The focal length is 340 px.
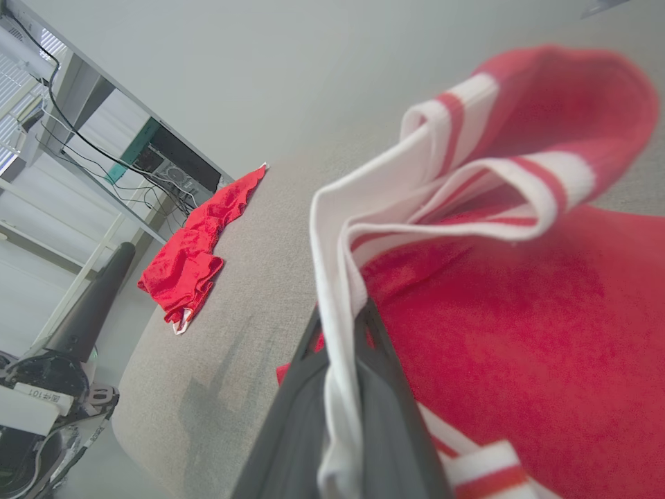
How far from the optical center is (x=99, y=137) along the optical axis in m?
2.199

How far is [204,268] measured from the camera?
1.536 feet

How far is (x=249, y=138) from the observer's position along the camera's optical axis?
35.88 inches

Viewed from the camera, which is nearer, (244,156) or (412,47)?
(412,47)

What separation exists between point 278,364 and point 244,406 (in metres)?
0.049

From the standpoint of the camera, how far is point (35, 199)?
1.945 metres

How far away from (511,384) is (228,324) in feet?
0.941

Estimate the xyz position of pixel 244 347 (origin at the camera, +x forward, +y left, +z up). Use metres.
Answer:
(0.318, 0.083, -0.092)

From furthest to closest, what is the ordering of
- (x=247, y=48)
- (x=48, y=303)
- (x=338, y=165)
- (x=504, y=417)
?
(x=48, y=303) > (x=247, y=48) > (x=338, y=165) > (x=504, y=417)

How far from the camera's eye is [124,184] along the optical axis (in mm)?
1711

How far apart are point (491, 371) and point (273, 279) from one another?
236 mm

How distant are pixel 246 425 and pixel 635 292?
26.6 cm

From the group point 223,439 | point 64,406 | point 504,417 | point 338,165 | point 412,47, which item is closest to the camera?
point 504,417

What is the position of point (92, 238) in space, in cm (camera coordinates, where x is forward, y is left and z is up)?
(213.3, 147.5, 6.4)

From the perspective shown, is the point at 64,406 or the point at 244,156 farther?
the point at 244,156

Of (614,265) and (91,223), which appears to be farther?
(91,223)

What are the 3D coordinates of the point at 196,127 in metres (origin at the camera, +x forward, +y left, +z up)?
(0.928, 0.355, 0.317)

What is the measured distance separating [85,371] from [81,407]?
30 millimetres

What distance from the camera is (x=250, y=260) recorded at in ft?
1.331

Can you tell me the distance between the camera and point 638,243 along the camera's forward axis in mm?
144

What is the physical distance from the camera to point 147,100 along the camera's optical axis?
2.925 ft

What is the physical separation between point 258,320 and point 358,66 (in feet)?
1.831

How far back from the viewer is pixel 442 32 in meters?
0.586
